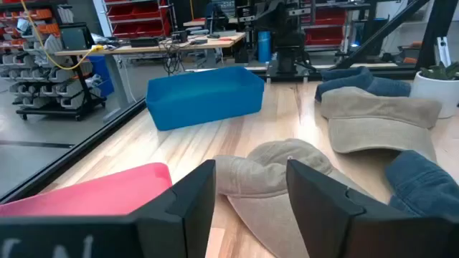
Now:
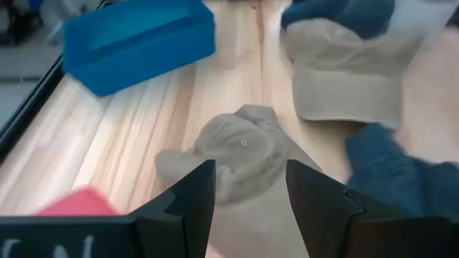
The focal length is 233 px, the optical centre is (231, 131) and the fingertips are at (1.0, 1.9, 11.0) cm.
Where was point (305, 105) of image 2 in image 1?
[340, 141]
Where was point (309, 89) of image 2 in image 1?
[343, 131]
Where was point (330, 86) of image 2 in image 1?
[363, 126]
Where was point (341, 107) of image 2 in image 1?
[374, 138]
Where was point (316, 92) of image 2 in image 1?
[349, 132]
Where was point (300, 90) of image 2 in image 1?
[335, 133]
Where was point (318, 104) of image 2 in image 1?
[352, 140]
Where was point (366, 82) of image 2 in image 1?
[395, 124]
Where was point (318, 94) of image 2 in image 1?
[351, 133]
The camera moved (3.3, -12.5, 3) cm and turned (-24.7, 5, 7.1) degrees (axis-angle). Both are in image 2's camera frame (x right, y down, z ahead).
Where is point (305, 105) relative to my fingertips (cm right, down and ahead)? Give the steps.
Same point in image 1: (340, 141)
Lens distortion: small
With the camera's turn undone = (340, 141) rotated by (24.7, -5, -7.1) degrees = (318, 24)
Shift in y = 24 - 105 = -81 px
Pixels from centre = 24 - 131 = -107 px
Depth = (focal length × move down - pixels from centre × move ahead) / shift = (233 × (-12.5) - (-107) × 3) / (-81) = (-2912.5 - (-321)) / (-81) = -2591.5 / (-81) = 32.0 cm
Right of the camera ≈ 10.3 cm
Down from the camera ≈ -3.5 cm
Offset = (right, down, depth) - fingertips = (10.3, -3.5, 32.0) - (1.0, 1.9, 11.0) = (9.3, -5.4, 21.0) cm
If I closed now, would that point be between the fingertips? no
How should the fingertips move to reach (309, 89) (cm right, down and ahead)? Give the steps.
Same point in image 1: (343, 131)
Lens distortion: small
With the camera's turn undone = (343, 131) rotated by (24.7, -5, -7.1) degrees = (322, 12)
Shift in y = 12 - 89 = -77 px
Pixels from centre = 12 - 131 = -119 px
Depth = (focal length × move down - pixels from centre × move ahead) / shift = (233 × (-12.5) - (-119) × 3) / (-77) = (-2912.5 - (-357)) / (-77) = -2555.5 / (-77) = 33.2 cm
Right of the camera = (x - centre x) × depth / focal length = (309 - 231) × 33.2 / 233 = 11.1 cm
Down from the camera = (y - centre y) × depth / focal length = (89 - 131) × 33.2 / 233 = -6.0 cm
Offset = (right, down, depth) - fingertips = (11.1, -6.0, 33.2) - (1.0, 1.9, 11.0) = (10.1, -7.9, 22.2) cm
If I closed now, would that point be between the fingertips? no
